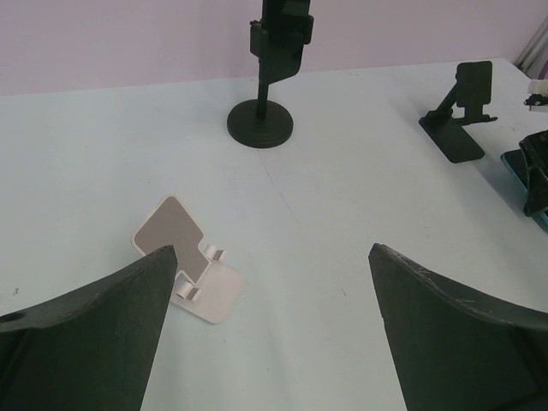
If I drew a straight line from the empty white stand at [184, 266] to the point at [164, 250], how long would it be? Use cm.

approx 21.1 cm

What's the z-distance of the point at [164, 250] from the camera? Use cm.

14.0 cm, roughly.

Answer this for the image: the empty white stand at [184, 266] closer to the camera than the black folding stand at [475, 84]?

yes

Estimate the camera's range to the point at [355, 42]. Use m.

Around 0.667 m.

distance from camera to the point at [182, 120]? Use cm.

I'd say 57.0 cm.

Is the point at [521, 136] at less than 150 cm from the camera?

yes

